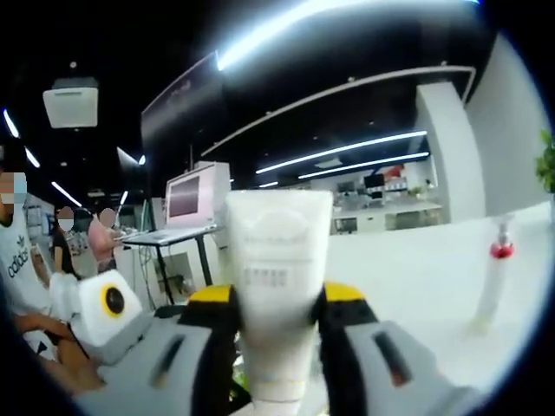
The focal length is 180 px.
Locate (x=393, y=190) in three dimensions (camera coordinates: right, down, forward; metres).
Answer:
(3.218, -0.414, 4.232)

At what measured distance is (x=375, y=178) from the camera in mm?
4316

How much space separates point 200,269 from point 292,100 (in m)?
2.747

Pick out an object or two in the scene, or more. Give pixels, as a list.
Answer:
- stand [178, 227]
- slim clear bottle [492, 286]

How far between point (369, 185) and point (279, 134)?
8.927 ft

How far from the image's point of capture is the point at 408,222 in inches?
87.59

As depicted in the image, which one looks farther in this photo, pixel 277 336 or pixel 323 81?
pixel 323 81

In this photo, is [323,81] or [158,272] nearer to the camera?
[158,272]

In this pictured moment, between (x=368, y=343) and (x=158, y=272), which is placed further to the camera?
(x=158, y=272)

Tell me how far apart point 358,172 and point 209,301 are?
512.3 cm

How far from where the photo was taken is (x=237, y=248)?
0.090m

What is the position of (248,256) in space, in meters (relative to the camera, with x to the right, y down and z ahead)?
(-0.014, 0.026, 0.088)

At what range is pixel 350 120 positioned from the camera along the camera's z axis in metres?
3.111

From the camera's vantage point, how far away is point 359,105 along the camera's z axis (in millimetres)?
2596

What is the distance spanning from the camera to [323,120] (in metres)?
3.164

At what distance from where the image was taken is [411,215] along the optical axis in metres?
2.182

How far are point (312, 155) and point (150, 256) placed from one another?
4340mm

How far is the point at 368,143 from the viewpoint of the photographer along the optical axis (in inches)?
154.40
